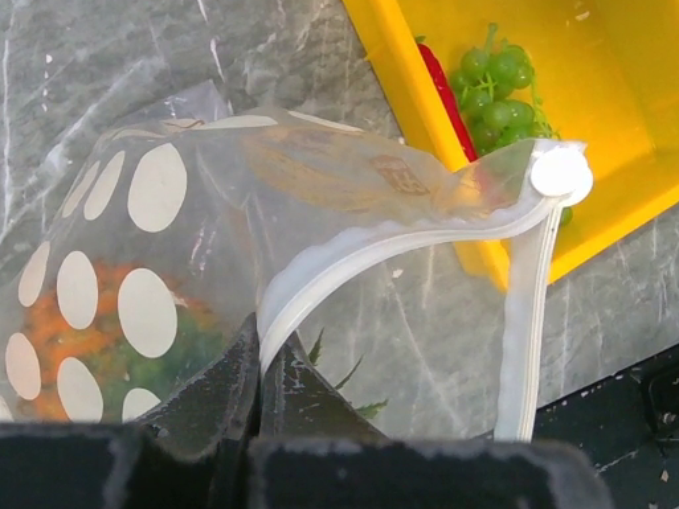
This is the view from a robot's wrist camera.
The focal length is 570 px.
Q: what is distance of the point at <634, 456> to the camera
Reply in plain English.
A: 478 millimetres, roughly.
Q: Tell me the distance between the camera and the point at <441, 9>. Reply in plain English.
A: Depth: 431 millimetres.
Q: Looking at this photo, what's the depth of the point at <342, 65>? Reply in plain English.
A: 401 millimetres from the camera.
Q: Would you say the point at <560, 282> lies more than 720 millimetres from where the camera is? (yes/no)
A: No
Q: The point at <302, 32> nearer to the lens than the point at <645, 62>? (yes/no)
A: Yes
